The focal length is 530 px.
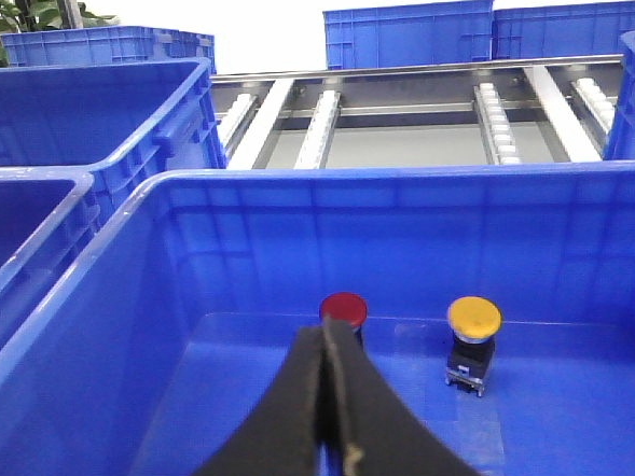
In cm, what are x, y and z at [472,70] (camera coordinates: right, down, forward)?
(30.2, -32.6, 102.8)

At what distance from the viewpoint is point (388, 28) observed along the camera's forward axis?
138.8cm

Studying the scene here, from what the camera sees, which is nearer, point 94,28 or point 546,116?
point 546,116

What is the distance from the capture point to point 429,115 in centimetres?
105.7

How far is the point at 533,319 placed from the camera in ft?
1.599

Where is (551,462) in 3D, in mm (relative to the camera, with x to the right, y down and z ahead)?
(169, 162, 394)

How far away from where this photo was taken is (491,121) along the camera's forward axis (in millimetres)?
888

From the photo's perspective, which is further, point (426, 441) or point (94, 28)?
point (94, 28)

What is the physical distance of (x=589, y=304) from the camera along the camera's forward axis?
46.9cm

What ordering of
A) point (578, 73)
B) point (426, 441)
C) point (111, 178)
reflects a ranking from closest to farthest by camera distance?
point (426, 441)
point (111, 178)
point (578, 73)

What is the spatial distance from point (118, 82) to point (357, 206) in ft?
1.633

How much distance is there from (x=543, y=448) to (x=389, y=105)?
2.631 ft

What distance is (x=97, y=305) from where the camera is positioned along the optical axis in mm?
368

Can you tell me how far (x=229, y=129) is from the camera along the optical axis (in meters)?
0.947

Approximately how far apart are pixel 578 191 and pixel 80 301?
0.366m

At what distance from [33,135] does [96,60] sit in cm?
77.6

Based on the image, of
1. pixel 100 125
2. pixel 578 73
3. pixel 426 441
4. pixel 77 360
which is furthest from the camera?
pixel 578 73

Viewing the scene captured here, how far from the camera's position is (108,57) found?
1497 millimetres

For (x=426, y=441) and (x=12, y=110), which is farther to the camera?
(x=12, y=110)

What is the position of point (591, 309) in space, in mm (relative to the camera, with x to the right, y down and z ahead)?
(239, 62, 472)

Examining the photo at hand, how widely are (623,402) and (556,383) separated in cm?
4.8

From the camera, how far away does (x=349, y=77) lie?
1065mm

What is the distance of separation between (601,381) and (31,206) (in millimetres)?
518
